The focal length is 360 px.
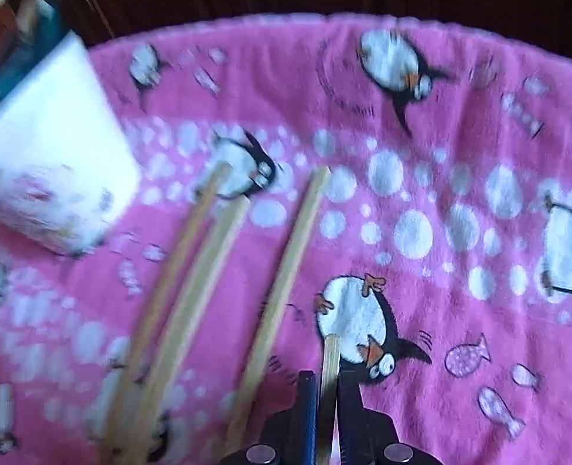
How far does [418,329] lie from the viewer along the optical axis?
135mm

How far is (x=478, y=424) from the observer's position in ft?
0.353

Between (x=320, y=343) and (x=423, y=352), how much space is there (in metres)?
0.042

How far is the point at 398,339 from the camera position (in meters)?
0.135

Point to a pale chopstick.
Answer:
(331, 352)

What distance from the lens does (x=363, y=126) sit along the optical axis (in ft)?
0.602

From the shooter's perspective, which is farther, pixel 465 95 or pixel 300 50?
pixel 300 50

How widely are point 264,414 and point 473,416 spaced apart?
0.272 ft

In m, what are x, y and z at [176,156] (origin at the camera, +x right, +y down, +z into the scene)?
(-0.074, -0.053, 0.232)

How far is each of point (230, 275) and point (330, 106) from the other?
10.5 centimetres

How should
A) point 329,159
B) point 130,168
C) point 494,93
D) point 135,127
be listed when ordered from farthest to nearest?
1. point 135,127
2. point 130,168
3. point 329,159
4. point 494,93

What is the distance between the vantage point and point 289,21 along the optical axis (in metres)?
0.206

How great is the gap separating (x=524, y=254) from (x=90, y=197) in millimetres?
232

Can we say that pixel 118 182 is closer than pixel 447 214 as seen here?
No

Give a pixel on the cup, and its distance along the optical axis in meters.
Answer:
[40,167], 0.157 meters

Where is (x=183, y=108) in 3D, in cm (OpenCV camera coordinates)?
(-7.3, -8.9, 23.8)

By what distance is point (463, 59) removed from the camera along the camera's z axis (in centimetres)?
15.8

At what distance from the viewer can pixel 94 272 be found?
0.197m

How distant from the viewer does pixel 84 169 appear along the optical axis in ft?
0.597
